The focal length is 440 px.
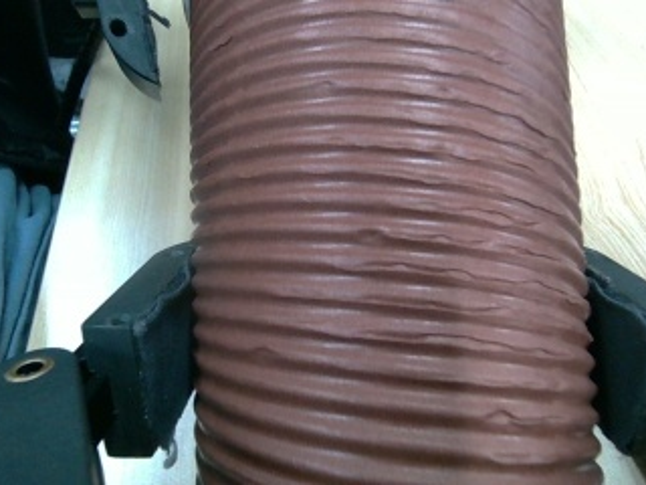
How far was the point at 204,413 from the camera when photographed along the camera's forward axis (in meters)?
0.070

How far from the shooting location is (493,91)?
6.5 centimetres

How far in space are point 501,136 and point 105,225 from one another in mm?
237

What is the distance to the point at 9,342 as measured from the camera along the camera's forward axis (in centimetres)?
20.8

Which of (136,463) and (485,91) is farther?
(136,463)

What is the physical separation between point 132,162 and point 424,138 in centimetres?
25.3

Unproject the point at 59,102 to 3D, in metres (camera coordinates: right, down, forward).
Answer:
(-0.197, -0.105, 0.333)

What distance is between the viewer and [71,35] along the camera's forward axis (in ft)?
1.133

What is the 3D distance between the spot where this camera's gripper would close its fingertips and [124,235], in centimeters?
18.1

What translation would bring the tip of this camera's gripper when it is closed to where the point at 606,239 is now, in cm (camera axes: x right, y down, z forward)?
(13.8, -0.8, 11.5)

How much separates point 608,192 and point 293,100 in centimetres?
24.4

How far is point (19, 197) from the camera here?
28.5cm

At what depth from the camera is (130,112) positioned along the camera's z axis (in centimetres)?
29.9

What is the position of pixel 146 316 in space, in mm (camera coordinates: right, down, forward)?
(-27, 11, 67)

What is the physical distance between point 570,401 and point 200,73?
0.266 ft

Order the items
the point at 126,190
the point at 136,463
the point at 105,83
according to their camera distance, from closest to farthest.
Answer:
the point at 136,463 < the point at 126,190 < the point at 105,83

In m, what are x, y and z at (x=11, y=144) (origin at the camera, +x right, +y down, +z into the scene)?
(-0.215, -0.068, 0.306)

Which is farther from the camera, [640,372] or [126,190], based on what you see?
[126,190]

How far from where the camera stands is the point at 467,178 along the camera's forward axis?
61mm

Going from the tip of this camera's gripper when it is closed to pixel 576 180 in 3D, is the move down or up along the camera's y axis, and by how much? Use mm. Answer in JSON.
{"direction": "up", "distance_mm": 17}

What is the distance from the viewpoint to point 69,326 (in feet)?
0.713

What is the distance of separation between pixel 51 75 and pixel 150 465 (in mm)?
291

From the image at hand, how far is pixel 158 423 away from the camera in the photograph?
0.071 metres

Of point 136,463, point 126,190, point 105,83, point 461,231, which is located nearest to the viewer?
point 461,231

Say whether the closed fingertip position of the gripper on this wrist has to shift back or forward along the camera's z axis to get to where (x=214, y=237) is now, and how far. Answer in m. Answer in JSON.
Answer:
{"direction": "back", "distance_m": 0.038}

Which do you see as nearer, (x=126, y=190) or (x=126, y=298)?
(x=126, y=298)
